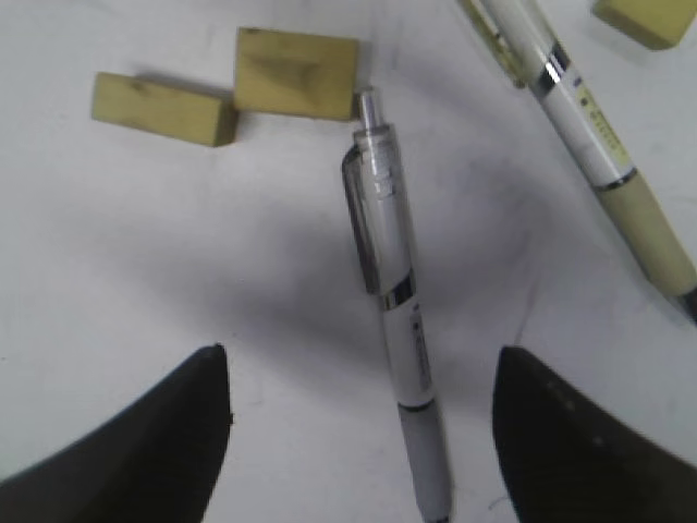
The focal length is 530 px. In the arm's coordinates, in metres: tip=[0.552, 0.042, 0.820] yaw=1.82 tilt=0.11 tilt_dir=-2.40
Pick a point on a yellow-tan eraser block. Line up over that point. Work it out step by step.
Yellow-tan eraser block: pixel (289, 73)
Spot straight below the gripper: (366, 319)
Offset right in the picture: about -0.020 m
Offset up in the picture: about 0.070 m
Picture right, in the arm's axes = (cos(yaw), sin(yaw)) = (cos(1.82), sin(1.82)) = (-0.247, 0.969)
Picture up, in the arm's axes = (-sin(yaw), cos(yaw)) = (-0.969, -0.247)
Move = offset right * picture right + offset up * picture up = -0.020 * (-0.247, 0.969) + 0.070 * (-0.969, -0.247) = (-0.063, -0.037) m
Target = tip + move = (0.552, 0.042) + (-0.063, -0.037) = (0.489, 0.005) m
Distance to move = sqrt((-0.063)^2 + (-0.037)^2) = 0.073 m
Lined up to begin with (within 0.02 m)? 0.073 >= 0.02, so no
